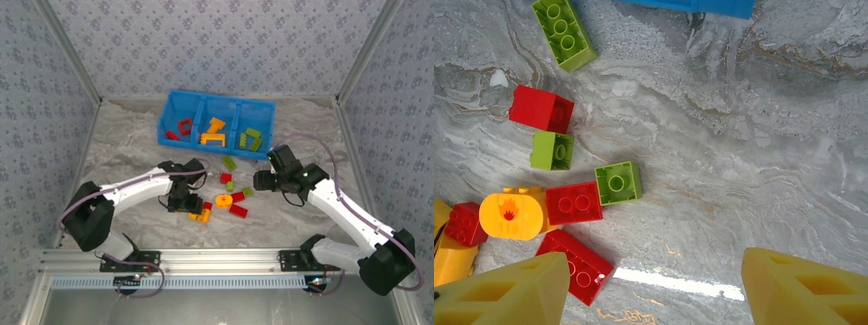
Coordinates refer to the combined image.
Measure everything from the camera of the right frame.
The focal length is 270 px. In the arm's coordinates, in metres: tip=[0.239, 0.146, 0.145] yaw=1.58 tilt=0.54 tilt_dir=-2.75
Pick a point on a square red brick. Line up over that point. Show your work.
Square red brick: at (464, 224)
Spot straight below the gripper: (689, 213)
Gap right in the image ≈ -0.205 m
Gap up in the image ≈ -0.010 m
Image right, in the arm's axes = (cos(yaw), sin(yaw)) = (cos(1.58), sin(1.58)) = (-0.009, 1.000)
Image up, in the arm's axes = (-sin(yaw), cos(yaw)) = (-1.000, -0.009)
Move = gap right * image right + gap up * image up = -0.205 * (-0.009, 1.000) + (-0.010) * (-1.000, -0.009) = (0.012, -0.205) m
Target = tip + move = (0.239, 0.146) + (0.012, -0.205) = (0.251, -0.059) m
Distance to move = sqrt(0.012^2 + (-0.205)^2) = 0.205 m
Lined up before moving (within 0.02 m)? 0.205 >= 0.02, so no
